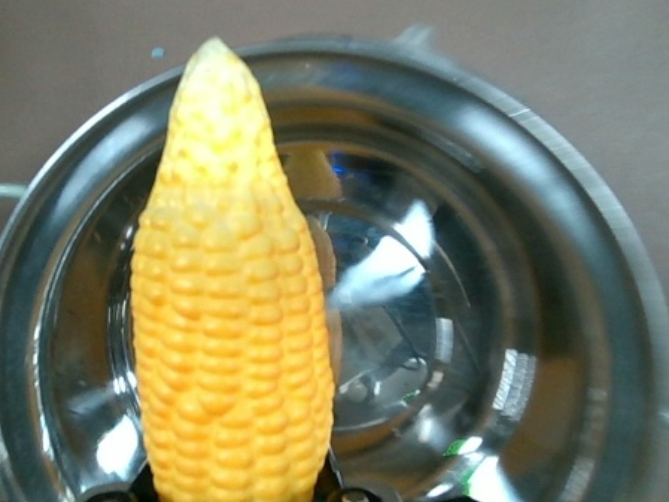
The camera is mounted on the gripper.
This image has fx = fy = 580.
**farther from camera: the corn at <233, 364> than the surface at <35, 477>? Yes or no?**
no

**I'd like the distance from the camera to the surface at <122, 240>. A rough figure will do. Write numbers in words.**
twenty-one centimetres

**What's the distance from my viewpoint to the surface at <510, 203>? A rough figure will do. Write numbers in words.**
twenty-one centimetres

